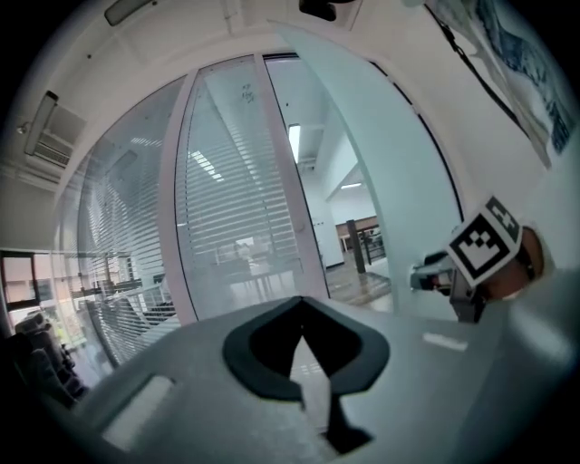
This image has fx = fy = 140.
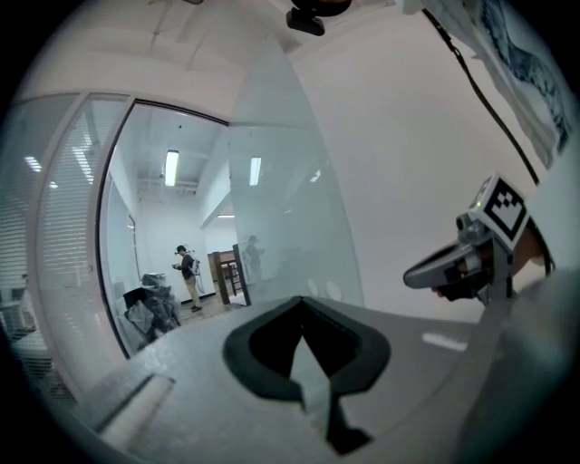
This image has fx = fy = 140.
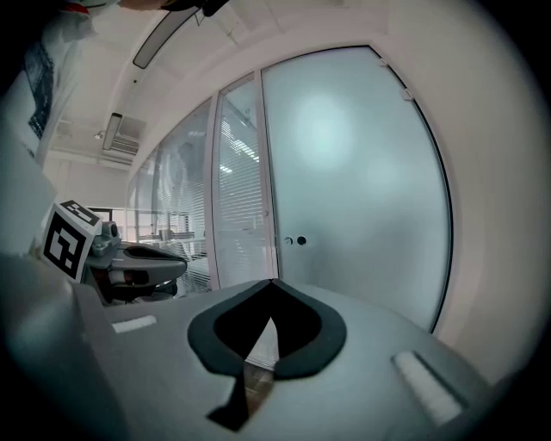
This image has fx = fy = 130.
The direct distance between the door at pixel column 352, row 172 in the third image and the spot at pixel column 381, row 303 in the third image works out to 0.58 metres.
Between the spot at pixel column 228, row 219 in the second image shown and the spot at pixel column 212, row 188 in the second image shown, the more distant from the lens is the spot at pixel column 228, row 219 in the second image shown.
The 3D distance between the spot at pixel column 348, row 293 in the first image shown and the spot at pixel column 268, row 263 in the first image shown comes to 1.96 metres.
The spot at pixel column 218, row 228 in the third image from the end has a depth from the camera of 0.37 metres.
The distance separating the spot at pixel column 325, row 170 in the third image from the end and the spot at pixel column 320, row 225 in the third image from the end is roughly 1.41 metres.
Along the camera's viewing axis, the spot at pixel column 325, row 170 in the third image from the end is 3.13 metres out.
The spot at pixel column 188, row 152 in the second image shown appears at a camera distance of 2.10 metres.
